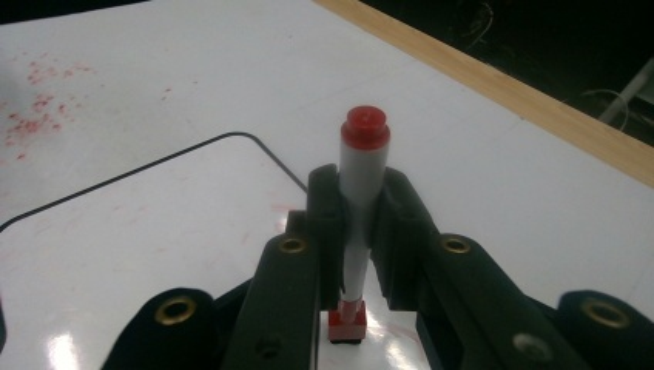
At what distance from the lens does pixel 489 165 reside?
9.71 inches

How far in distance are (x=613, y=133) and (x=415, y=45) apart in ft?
0.74

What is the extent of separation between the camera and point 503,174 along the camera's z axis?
241 mm

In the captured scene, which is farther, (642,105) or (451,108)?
(642,105)

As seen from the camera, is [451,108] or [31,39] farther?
[31,39]

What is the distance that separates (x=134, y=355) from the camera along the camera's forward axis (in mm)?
49

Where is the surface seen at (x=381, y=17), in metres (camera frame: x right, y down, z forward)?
(0.076, -0.229, 0.457)

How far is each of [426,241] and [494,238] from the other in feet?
0.50

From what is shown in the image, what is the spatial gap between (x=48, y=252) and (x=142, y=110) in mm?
127

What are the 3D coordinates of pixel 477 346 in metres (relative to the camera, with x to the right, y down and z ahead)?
(0.023, 0.025, 0.051)

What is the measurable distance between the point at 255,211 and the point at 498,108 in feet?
0.78

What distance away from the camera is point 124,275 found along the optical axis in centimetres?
16.7

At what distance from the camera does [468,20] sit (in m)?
1.53

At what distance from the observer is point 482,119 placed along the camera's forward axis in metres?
0.28

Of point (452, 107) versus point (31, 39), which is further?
point (31, 39)

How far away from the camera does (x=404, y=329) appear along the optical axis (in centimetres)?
15.9

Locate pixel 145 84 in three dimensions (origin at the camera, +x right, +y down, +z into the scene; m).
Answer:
(-0.154, -0.086, 0.284)

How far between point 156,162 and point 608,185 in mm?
318

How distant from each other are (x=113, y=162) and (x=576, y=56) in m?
1.69

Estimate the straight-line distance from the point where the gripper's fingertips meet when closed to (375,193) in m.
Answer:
0.03

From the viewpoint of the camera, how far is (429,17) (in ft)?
4.56

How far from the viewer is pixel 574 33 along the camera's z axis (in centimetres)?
133.0

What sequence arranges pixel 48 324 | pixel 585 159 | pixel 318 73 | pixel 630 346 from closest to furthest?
1. pixel 630 346
2. pixel 48 324
3. pixel 585 159
4. pixel 318 73

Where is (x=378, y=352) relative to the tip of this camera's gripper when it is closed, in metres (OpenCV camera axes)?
(0.015, 0.069, 0.038)

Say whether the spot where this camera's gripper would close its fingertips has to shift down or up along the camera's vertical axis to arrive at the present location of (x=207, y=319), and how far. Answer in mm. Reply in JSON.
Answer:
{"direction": "down", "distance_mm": 16}

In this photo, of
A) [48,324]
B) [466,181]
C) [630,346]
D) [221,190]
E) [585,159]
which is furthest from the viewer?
[585,159]

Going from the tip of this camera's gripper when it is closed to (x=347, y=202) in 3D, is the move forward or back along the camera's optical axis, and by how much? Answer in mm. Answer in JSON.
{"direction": "back", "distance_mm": 23}
